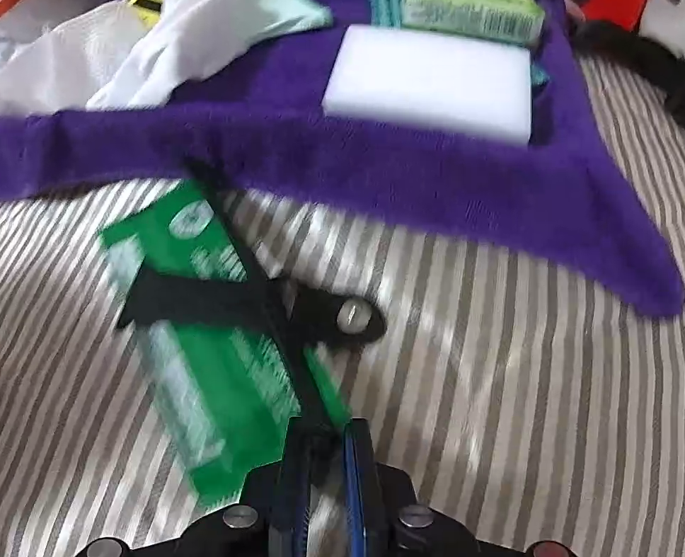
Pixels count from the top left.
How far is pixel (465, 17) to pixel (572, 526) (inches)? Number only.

9.1

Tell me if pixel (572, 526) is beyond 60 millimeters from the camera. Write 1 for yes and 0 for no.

1

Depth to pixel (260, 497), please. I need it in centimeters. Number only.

8.5

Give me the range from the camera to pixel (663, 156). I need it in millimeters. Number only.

192

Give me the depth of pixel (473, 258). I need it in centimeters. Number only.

15.6

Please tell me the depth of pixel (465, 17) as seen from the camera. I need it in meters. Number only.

0.195

